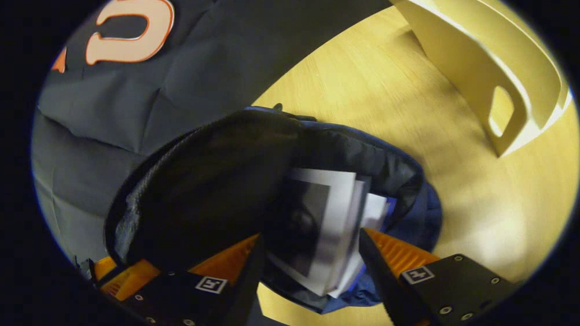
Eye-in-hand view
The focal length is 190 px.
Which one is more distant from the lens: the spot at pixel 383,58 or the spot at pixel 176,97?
The spot at pixel 176,97.
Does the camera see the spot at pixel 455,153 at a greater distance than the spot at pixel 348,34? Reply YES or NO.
NO.
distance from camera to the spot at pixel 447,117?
~15.2 centimeters.
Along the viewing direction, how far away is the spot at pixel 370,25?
~26.0 centimeters.
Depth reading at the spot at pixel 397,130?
~20.6 centimeters.
